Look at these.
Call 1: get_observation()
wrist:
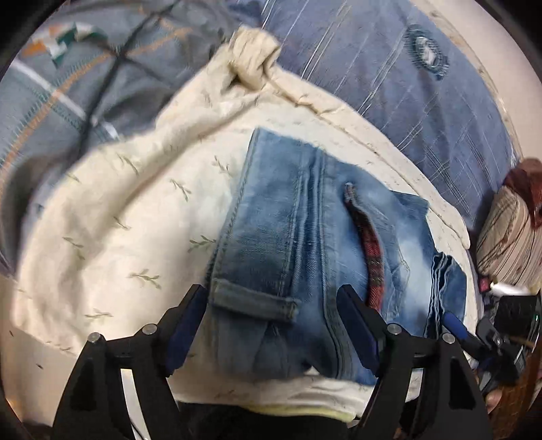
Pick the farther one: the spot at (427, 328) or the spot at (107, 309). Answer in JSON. {"estimate": "spot at (427, 328)"}
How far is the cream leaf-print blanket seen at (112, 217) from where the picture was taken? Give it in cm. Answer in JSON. {"estimate_cm": 11.9}
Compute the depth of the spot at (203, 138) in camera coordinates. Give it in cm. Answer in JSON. {"estimate_cm": 18.9}
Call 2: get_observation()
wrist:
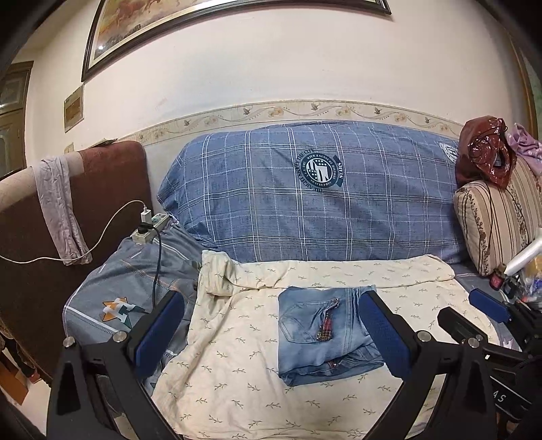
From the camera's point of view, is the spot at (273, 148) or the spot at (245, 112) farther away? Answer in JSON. {"estimate": "spot at (245, 112)"}
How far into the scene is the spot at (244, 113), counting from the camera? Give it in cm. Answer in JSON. {"estimate_cm": 80.9}
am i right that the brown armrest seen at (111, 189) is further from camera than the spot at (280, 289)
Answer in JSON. {"estimate": true}
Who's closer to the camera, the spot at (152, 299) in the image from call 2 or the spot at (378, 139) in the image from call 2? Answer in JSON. {"estimate": "spot at (152, 299) in the image from call 2"}
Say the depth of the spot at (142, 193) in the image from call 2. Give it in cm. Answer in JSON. {"estimate_cm": 90.7}
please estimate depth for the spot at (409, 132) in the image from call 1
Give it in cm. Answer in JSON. {"estimate_cm": 38.7}
